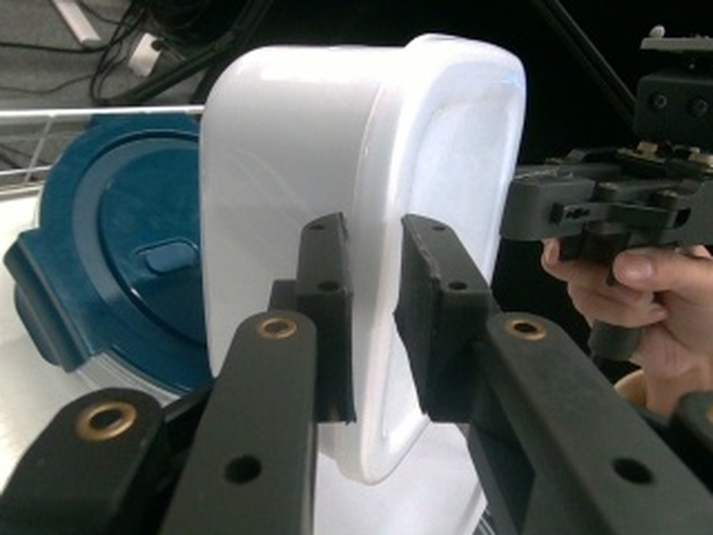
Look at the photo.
The estimated depth of the dark blue lid @ column 119, row 286 from the camera is 0.17 m.
Seen from the camera, the surface at column 150, row 117 lies at a depth of 0.22 m.
Measured in 3D, the distance from the surface at column 573, row 114 to the dark blue lid @ column 119, row 286 is 1.31 m.
